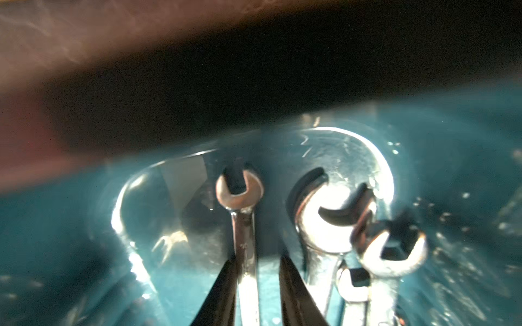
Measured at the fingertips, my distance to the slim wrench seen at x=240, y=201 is 39 millimeters.
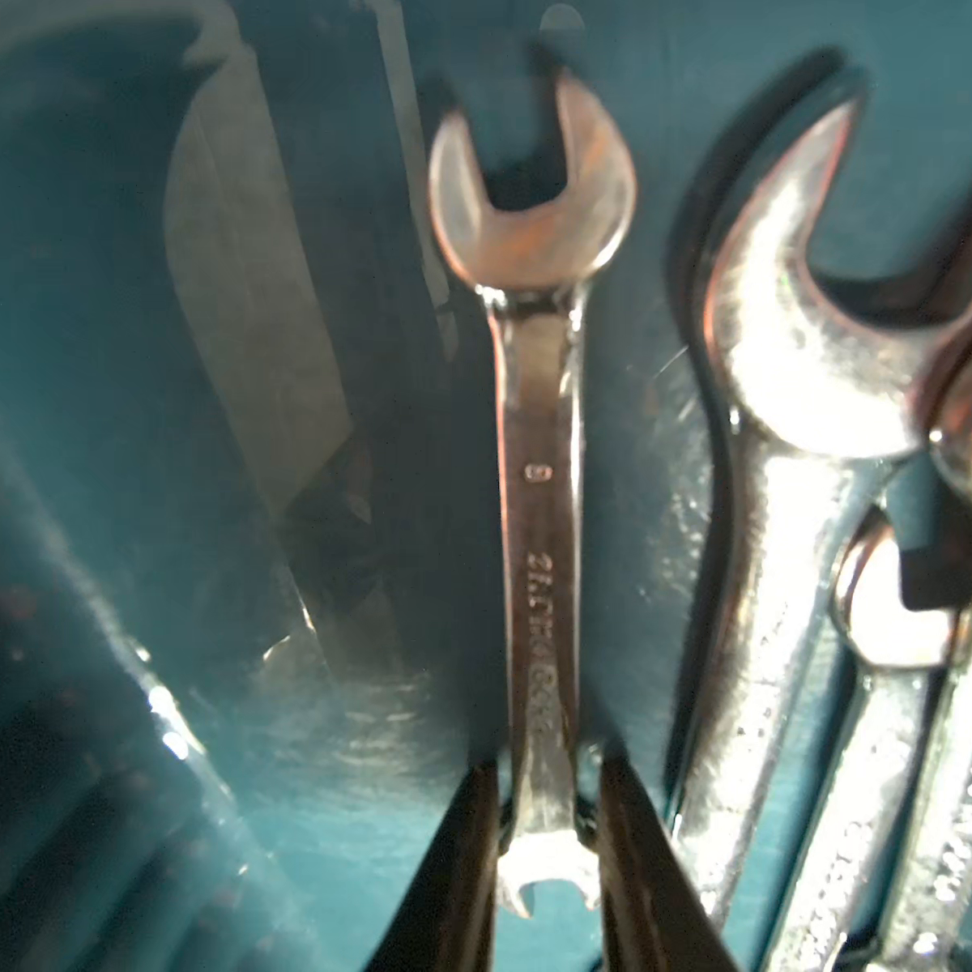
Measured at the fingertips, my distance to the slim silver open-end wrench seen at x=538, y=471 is 60 millimeters.
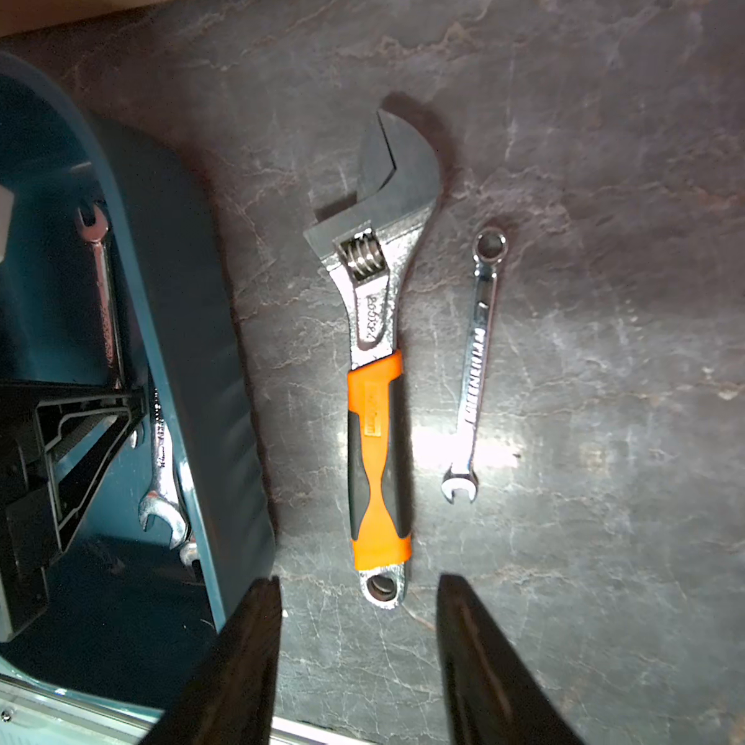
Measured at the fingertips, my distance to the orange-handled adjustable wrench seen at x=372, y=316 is 102 millimeters.
